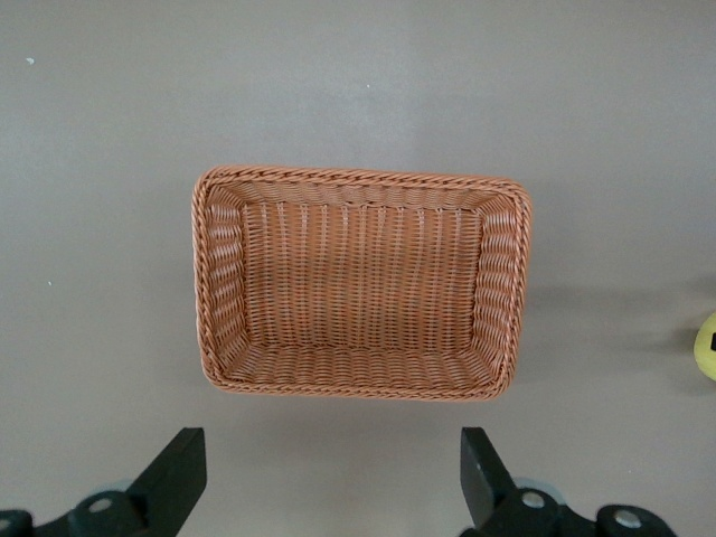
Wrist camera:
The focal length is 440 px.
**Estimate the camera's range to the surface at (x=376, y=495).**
about 0.572 metres

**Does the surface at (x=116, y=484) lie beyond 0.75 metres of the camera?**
no

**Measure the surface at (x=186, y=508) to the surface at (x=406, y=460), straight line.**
about 0.475 metres

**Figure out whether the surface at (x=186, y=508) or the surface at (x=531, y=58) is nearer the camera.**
the surface at (x=186, y=508)

